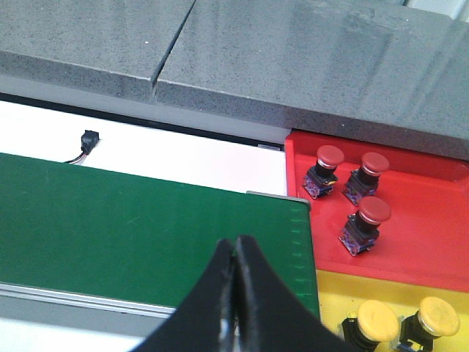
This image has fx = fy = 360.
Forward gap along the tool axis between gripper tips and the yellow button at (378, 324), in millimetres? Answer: 160 millimetres in the pointing direction.
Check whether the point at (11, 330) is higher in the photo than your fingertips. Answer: No.
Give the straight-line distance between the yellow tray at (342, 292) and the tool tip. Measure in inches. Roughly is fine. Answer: The yellow tray at (342, 292) is 14 inches away.
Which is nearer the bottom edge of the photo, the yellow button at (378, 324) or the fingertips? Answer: The yellow button at (378, 324) is nearer the bottom of the photo than the fingertips.
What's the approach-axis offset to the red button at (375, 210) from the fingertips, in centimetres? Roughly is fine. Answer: 29 centimetres forward.
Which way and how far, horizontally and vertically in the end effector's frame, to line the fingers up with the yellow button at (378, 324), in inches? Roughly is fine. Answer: The in-plane displacement from the gripper axis to the yellow button at (378, 324) amounts to 5 inches right and 7 inches down.
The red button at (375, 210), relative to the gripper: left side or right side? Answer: The answer is right.
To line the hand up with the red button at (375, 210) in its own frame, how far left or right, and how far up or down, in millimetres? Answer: To line the gripper up with the red button at (375, 210) in its own frame, it should move 164 millimetres right and 127 millimetres down.
